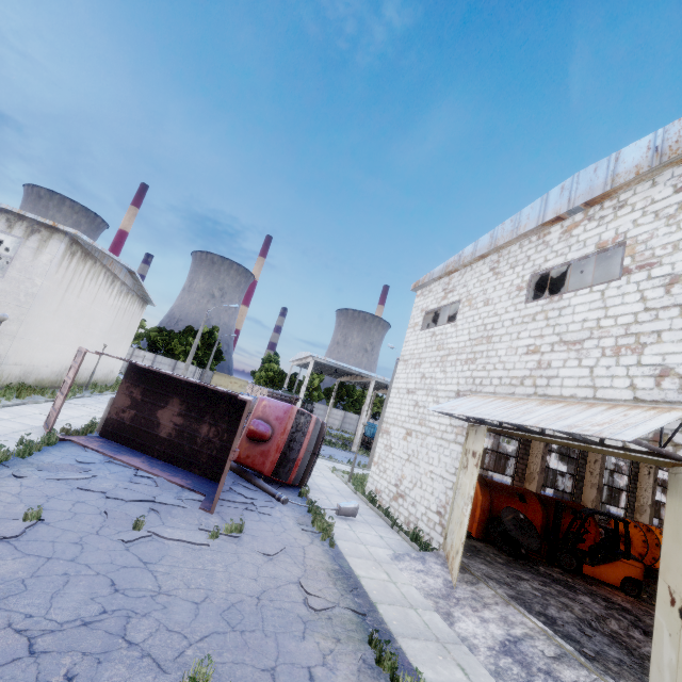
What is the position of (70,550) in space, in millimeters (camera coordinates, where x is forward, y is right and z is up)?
(5895, -4670, -3620)

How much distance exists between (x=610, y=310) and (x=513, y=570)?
8336 mm

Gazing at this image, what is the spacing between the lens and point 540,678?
5.95 m

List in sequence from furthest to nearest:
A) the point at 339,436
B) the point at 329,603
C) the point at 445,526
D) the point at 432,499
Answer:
the point at 339,436
the point at 432,499
the point at 445,526
the point at 329,603

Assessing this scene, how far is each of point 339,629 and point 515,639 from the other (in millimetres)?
3785

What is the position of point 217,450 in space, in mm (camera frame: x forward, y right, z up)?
(11789, -4255, -3776)

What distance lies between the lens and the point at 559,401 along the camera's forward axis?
8.40 metres

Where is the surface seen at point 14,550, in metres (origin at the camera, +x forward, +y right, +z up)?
(5.48, -5.25, -3.36)

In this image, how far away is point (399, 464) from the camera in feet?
48.2

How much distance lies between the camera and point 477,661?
244 inches

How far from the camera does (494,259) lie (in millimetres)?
13125

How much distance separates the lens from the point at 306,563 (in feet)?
26.2

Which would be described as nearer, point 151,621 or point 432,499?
point 151,621

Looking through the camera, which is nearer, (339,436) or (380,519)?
(380,519)

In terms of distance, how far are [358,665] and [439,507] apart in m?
6.94

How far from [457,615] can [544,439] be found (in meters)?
4.52

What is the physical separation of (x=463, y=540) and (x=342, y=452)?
2435 centimetres

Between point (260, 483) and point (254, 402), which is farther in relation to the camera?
point (254, 402)

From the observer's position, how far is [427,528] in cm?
1162

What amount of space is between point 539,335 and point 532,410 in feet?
9.13

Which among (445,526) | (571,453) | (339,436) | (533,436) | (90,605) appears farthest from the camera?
(571,453)

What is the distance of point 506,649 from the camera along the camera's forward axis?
259 inches

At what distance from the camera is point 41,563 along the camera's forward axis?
537cm
